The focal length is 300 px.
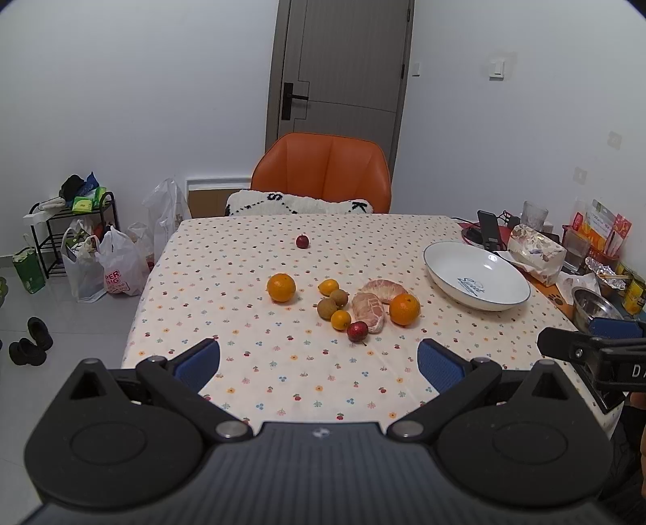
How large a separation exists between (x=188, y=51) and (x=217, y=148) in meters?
0.65

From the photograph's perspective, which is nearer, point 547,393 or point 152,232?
point 547,393

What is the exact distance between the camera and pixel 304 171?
3.269 ft

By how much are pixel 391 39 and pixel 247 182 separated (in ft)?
4.37

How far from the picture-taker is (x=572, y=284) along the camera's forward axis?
0.52 meters

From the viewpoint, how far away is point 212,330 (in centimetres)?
33.9

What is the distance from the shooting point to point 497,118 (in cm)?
103.5

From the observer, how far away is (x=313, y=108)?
1.63 m

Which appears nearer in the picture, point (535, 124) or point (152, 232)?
point (535, 124)

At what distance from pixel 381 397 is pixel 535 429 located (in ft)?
0.83

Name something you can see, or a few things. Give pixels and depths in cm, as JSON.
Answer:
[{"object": "worktop", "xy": [282, 364], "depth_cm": 31.2}]

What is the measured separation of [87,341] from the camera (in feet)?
3.71

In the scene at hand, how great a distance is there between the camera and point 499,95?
0.98 m

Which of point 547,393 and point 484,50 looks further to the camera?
point 484,50

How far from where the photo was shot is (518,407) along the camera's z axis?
0.06m

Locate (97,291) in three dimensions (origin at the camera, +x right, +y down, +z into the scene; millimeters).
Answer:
(-1277, 122, 1372)

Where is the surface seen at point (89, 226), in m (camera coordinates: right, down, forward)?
(-1.363, -0.257, 1.374)

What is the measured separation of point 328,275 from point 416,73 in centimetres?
173.2
